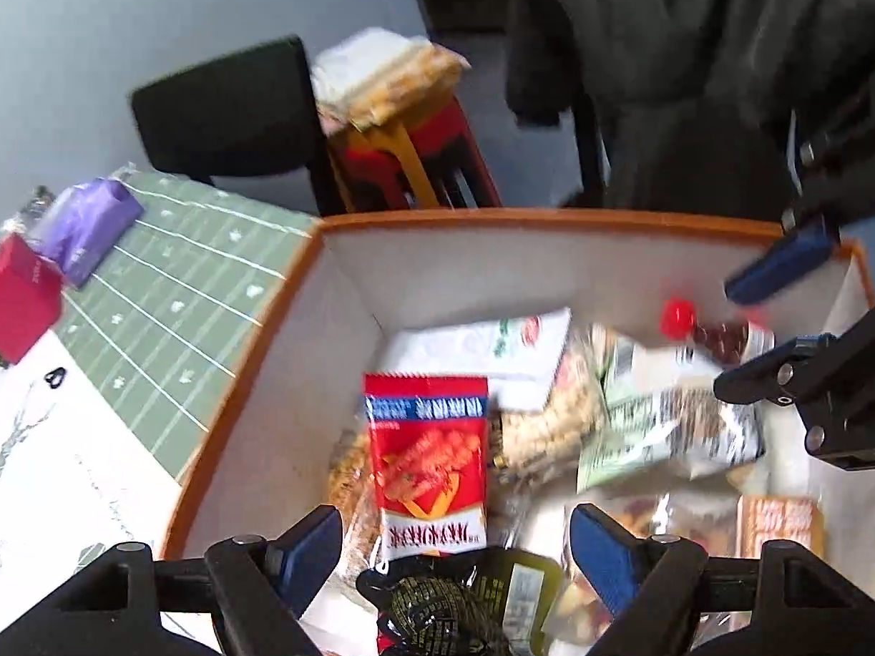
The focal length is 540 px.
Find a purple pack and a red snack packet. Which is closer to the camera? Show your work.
Purple pack: pixel (89, 219), depth ≈ 57.4 cm
Red snack packet: pixel (426, 422), depth ≈ 25.9 cm
Depths: 25.9 < 57.4
Closer: red snack packet
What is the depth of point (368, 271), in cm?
32.2
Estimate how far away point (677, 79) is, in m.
0.471
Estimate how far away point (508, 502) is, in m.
0.273
